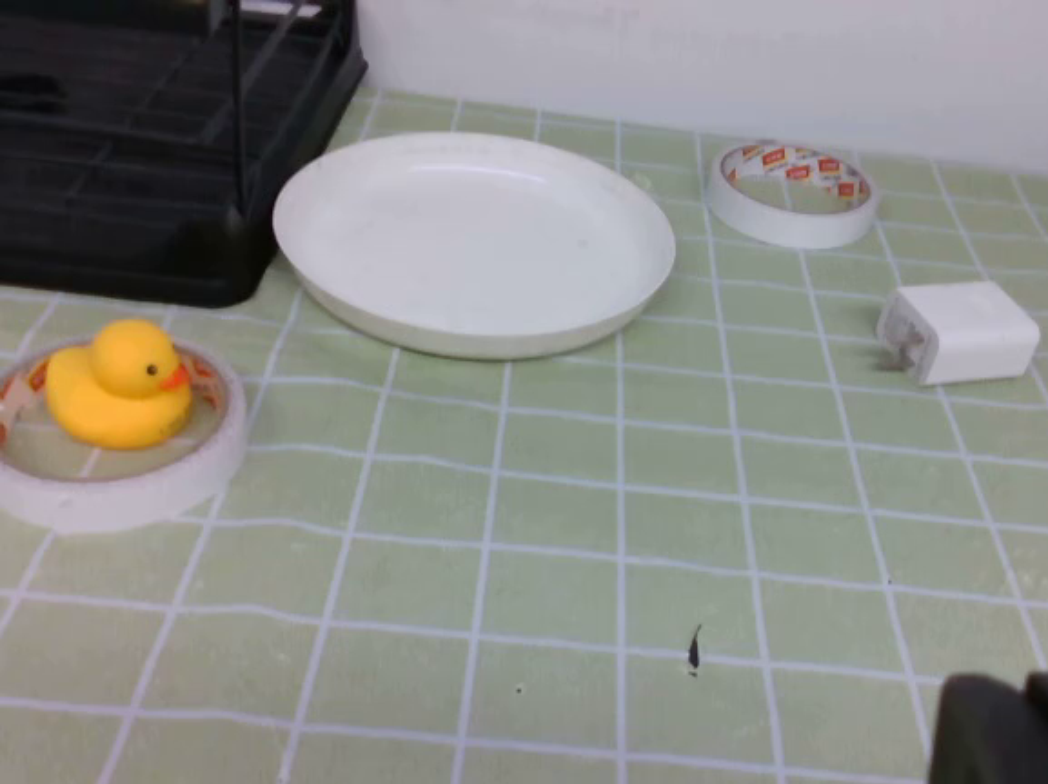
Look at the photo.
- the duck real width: 0.049 meters
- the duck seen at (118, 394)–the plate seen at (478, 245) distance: 0.206 meters
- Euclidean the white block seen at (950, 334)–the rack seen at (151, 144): 0.376 meters
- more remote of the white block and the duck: The white block
